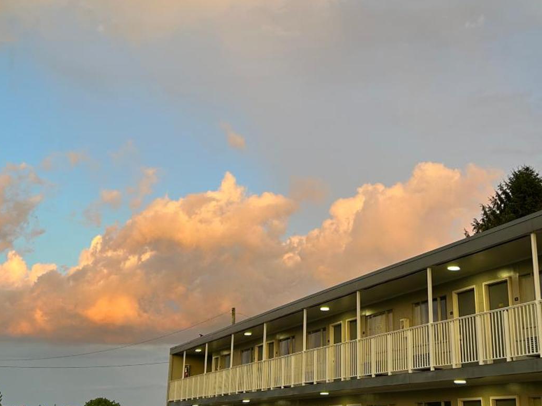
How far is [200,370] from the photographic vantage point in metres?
49.2

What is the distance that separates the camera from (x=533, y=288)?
18.5m

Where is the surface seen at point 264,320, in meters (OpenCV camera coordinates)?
(-0.23, 4.74, 31.25)

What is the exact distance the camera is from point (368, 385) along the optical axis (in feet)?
70.0

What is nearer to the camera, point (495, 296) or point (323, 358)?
point (495, 296)

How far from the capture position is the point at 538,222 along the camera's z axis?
15.6 meters

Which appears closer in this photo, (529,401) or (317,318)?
(529,401)

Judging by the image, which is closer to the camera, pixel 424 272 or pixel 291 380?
pixel 424 272

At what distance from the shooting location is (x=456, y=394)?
20499mm

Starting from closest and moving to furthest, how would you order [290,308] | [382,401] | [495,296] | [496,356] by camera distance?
[496,356], [495,296], [382,401], [290,308]

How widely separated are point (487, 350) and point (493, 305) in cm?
346

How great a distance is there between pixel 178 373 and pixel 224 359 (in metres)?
5.55

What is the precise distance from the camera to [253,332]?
35.7 meters

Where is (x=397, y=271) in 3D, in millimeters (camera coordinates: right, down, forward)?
(3540, 1926, 21380)

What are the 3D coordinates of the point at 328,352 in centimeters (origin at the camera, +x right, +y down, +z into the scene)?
(184, 469, 2431)

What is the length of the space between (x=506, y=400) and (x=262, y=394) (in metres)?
12.9

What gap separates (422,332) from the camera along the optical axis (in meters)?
19.8

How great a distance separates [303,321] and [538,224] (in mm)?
15526

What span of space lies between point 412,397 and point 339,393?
306cm

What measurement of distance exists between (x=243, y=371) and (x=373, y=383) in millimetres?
11843

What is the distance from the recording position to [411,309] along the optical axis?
24423 mm

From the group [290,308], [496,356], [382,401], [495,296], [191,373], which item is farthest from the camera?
[191,373]

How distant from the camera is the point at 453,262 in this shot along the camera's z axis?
63.2ft
